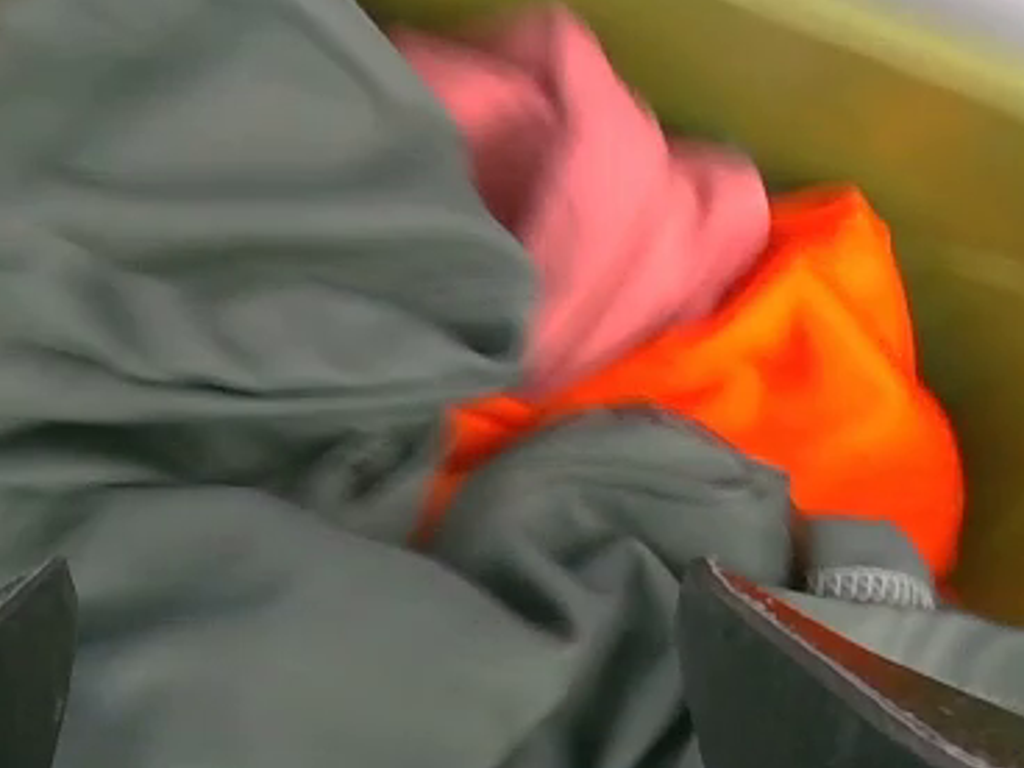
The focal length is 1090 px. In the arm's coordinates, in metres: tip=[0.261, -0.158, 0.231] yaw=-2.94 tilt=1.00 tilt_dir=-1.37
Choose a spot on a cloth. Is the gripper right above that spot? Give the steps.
Cloth: at (641, 226)
Where the gripper would land: (371, 596)
Gap right in the picture ≈ 0.057 m
Gap up in the picture ≈ 0.077 m
Picture right, in the arm's axes = (cos(yaw), sin(yaw)) = (cos(-2.94), sin(-2.94)) = (-0.980, -0.200)
Picture up, in the arm's axes = (-sin(yaw), cos(yaw)) = (0.200, -0.980)
Move = gap right × picture right + gap up × picture up = 0.057 × (-0.980, -0.200) + 0.077 × (0.200, -0.980) = (-0.040, -0.087) m
Goal = tip + move = (0.261, -0.158) + (-0.040, -0.087) = (0.221, -0.245) m
Distance to move = √((-0.040)² + (-0.087)²) = 0.096 m
Lined up (within 0.02 m)? 0.096 ≥ 0.02, so no
